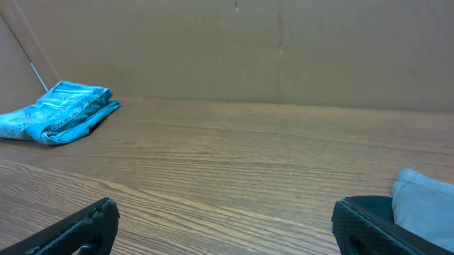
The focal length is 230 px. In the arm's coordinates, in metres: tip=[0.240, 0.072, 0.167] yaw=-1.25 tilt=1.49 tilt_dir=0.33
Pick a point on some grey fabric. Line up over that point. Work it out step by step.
Grey fabric: at (423, 195)
Spot straight below the gripper: below the picture
Gap right in the picture ~ 0.223 m
Gap up in the picture ~ 0.132 m
Picture right, in the arm's axes = (cos(yaw), sin(yaw)) = (cos(-1.25), sin(-1.25)) = (0.315, -0.949)
Picture up, in the arm's axes = (-sin(yaw), cos(yaw)) = (0.949, 0.315)
Move = gap right * picture right + gap up * picture up = 0.223 * (0.315, -0.949) + 0.132 * (0.949, 0.315) = (0.196, -0.170) m
Target = tip + move = (0.240, 0.072) + (0.196, -0.170) = (0.436, -0.098) m
Distance to move = sqrt(0.196**2 + (-0.170)**2) = 0.259 m
Lined up before the move (within 0.02 m)? 0.259 >= 0.02, so no
